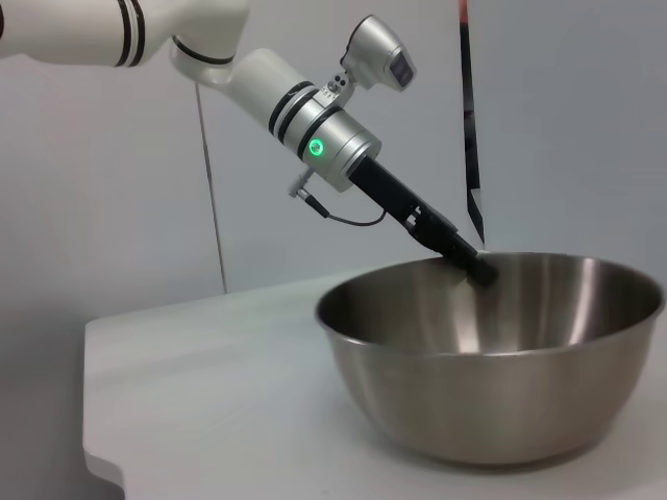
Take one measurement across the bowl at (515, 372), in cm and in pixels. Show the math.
Actual size ≈ 18.8 cm
Edge pixels: (336, 359), (644, 359)
Size in the image = 644 − 336 = 308 px
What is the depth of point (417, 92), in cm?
97.7
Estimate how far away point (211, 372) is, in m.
0.60
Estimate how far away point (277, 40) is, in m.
0.88
